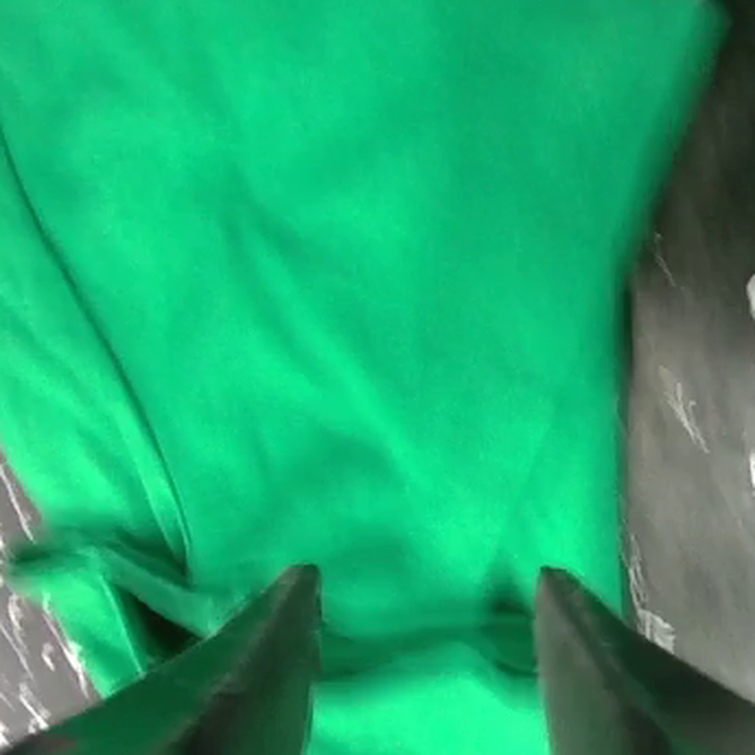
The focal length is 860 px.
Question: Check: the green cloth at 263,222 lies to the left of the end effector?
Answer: Yes.

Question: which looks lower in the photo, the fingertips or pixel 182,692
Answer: Pixel 182,692.

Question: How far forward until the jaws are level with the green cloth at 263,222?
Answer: About 8.5 cm.

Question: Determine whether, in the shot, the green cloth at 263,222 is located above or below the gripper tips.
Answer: Above.

